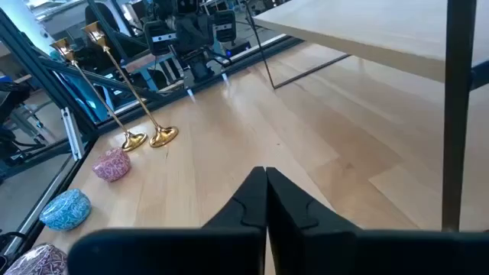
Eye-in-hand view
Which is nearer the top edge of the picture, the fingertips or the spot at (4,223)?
The fingertips
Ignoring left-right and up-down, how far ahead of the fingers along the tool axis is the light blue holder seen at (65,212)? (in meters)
Roughly 0.207 m
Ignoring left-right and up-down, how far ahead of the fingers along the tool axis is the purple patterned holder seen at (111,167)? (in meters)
Roughly 0.298 m
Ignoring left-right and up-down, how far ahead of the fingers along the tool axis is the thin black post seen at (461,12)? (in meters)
Roughly 0.016 m
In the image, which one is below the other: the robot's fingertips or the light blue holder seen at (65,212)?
The light blue holder seen at (65,212)
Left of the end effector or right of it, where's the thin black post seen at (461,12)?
Right
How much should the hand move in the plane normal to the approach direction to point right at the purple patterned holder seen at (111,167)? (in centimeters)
Left by 24.8 cm and down by 15.1 cm
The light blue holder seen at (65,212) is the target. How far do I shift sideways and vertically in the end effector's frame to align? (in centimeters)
Left by 27.6 cm and down by 17.9 cm
